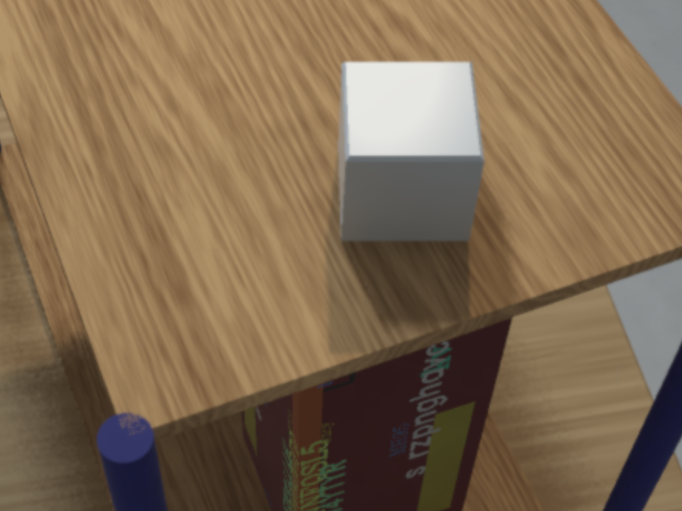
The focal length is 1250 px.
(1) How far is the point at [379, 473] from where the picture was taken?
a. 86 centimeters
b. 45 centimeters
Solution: b.
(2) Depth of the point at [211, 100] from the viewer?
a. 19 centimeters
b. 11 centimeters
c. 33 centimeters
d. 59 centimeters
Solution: c.
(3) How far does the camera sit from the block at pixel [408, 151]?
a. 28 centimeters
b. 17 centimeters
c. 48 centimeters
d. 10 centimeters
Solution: a.
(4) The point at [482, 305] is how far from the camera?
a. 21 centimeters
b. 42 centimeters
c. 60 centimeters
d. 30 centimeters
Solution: d.
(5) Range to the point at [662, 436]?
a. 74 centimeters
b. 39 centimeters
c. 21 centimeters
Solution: b.
